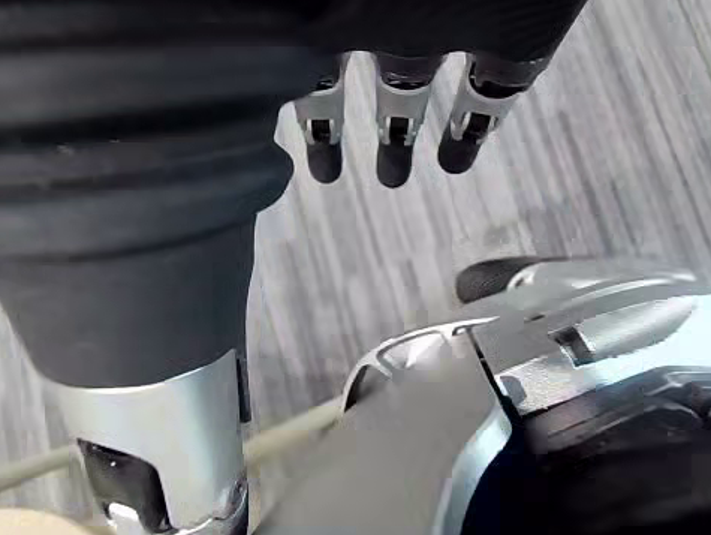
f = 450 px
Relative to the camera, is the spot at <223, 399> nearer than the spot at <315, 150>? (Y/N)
Y
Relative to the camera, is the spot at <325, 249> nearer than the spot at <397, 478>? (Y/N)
N
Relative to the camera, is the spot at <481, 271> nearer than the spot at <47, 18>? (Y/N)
N
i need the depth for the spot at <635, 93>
582 millimetres, roughly.
